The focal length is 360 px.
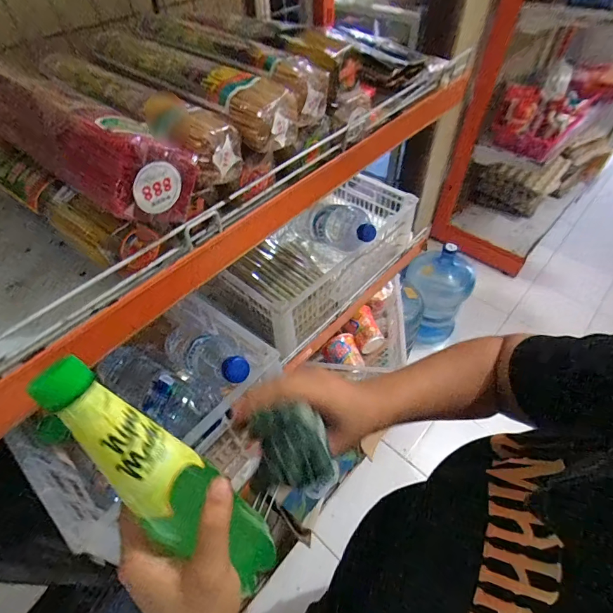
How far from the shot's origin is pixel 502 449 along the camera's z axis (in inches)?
11.25

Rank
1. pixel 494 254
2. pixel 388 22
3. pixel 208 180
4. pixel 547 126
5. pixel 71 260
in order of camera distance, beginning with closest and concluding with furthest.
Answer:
1. pixel 208 180
2. pixel 71 260
3. pixel 547 126
4. pixel 388 22
5. pixel 494 254

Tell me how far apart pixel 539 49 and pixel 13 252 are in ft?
7.858

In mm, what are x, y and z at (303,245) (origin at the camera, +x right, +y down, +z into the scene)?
(-8, -147, 876)

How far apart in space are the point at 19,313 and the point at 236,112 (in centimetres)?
26.8

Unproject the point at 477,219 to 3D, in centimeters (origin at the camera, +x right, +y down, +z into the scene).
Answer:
(90.1, -45.7, 192.0)

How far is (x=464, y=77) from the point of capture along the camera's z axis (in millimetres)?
621

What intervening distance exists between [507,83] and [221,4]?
5.665ft

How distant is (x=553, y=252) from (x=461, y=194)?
606 millimetres

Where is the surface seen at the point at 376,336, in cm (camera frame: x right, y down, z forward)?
(19.8, 8.3, 102.9)

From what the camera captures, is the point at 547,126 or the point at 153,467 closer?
the point at 153,467

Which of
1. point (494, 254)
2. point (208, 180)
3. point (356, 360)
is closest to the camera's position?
point (208, 180)

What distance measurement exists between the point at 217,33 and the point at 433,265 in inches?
44.57

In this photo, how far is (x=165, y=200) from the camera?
0.956 ft

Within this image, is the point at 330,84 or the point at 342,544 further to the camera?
the point at 342,544

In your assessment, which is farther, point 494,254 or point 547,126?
point 494,254

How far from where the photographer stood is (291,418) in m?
0.278

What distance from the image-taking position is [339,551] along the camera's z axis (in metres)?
1.167

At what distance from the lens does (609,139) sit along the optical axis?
195.4 cm

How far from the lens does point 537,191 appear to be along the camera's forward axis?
5.866 feet

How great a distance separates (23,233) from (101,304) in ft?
0.516

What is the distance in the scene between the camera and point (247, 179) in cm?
38.2

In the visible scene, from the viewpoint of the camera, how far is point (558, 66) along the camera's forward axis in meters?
1.551
